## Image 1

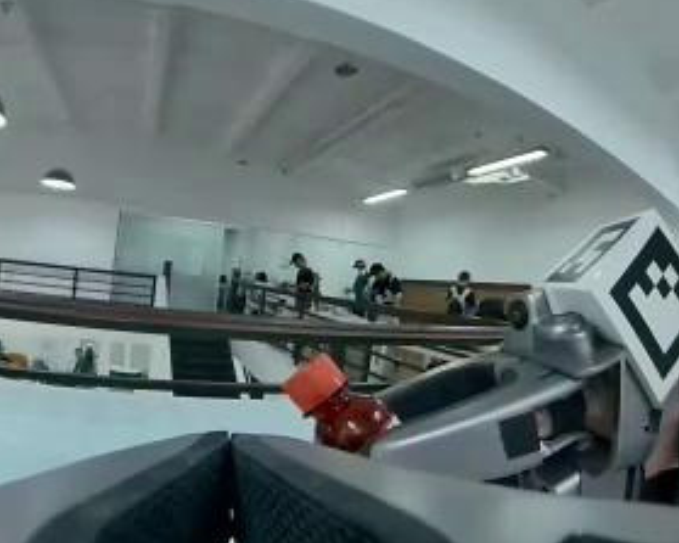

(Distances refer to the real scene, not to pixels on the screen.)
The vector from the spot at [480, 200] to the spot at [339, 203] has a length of 2.43 m.
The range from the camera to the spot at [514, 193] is 5.74 m.
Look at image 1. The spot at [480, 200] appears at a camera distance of 6.10 m.
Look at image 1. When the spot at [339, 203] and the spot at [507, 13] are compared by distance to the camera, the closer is the spot at [507, 13].
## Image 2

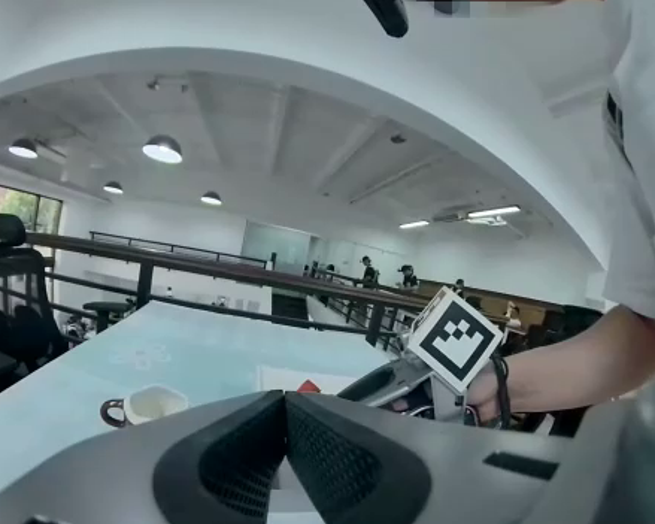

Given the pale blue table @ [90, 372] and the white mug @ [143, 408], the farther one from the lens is the pale blue table.
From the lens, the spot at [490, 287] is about 4.80 m away.
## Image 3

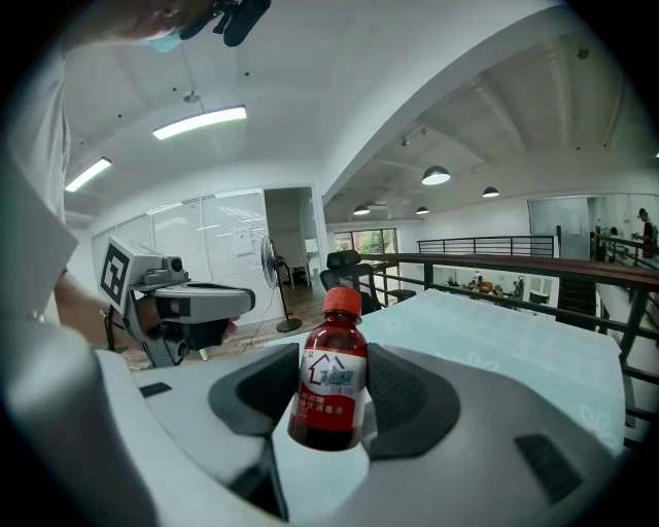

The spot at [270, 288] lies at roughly 2.61 m from the camera.
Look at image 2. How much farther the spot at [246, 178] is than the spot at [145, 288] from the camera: 4.71 m.
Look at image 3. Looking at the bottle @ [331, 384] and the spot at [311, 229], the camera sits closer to the bottle @ [331, 384].
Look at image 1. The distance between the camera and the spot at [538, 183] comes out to 5.08 m.
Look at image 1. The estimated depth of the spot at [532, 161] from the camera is 4.79 m.
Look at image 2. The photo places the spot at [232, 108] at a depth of 3.32 m.
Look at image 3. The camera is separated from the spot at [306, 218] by 3.49 m.
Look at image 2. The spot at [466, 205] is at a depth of 5.10 m.
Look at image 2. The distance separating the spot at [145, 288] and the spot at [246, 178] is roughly 5.42 m.
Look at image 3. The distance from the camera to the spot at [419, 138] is 2.70 m.
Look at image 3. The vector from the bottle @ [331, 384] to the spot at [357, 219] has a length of 5.74 m.
